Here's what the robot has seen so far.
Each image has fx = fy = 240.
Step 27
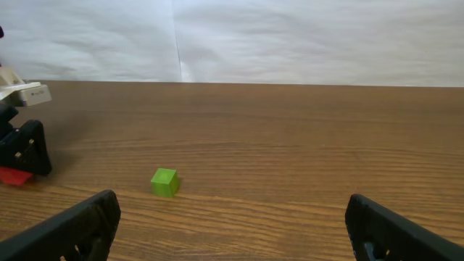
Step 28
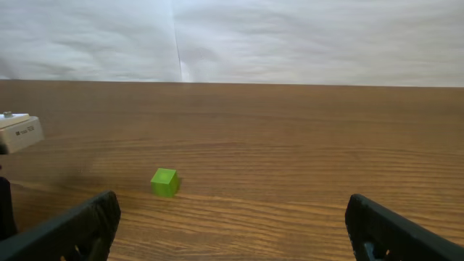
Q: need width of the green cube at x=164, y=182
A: Around 0.037 m.
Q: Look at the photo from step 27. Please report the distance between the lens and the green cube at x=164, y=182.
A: Around 0.313 m.
